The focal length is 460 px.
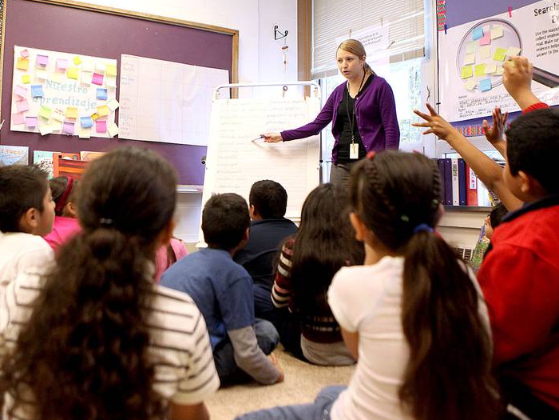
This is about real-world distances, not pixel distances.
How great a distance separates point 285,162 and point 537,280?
2.45m

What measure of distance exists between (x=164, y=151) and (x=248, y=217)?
2272mm

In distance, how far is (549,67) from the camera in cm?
263

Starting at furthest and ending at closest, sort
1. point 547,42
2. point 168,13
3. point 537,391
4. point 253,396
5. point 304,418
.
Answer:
point 168,13 > point 547,42 > point 253,396 > point 304,418 > point 537,391

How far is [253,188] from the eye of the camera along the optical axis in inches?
95.2

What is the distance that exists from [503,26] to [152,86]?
2611 mm

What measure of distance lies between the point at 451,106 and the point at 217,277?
2.28 metres

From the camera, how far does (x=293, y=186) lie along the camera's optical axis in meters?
3.19

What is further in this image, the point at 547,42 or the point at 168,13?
the point at 168,13

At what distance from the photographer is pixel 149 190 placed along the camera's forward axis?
2.63ft

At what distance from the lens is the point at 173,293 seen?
32.0 inches

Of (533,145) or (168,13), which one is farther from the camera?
(168,13)

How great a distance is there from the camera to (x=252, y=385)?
5.75 feet

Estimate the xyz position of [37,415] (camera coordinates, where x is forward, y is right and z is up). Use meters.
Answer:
(0.76, -0.39, -0.33)

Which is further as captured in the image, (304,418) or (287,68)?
(287,68)

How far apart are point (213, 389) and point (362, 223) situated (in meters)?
0.43

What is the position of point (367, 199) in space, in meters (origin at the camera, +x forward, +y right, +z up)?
(0.92, 0.18, 0.02)

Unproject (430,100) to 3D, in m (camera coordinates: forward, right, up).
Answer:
(3.31, 1.09, 0.79)

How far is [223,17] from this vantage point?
4086 mm

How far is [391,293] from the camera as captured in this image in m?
0.83

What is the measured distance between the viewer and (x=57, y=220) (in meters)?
1.94

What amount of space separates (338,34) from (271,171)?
159 centimetres

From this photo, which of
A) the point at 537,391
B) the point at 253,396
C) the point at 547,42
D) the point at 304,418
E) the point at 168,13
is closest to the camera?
the point at 537,391
